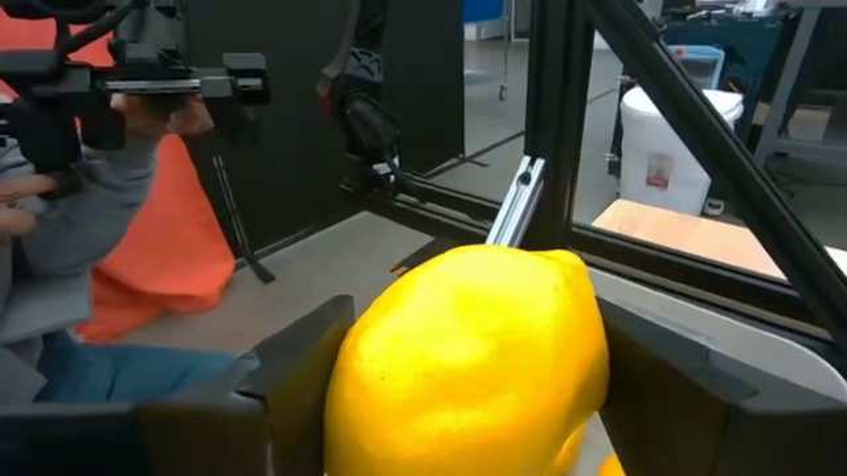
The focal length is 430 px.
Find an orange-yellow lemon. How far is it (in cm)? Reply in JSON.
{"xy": [471, 364], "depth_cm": 7.1}
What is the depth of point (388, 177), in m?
0.507
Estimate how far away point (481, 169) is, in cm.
266.8
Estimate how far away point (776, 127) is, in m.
1.720
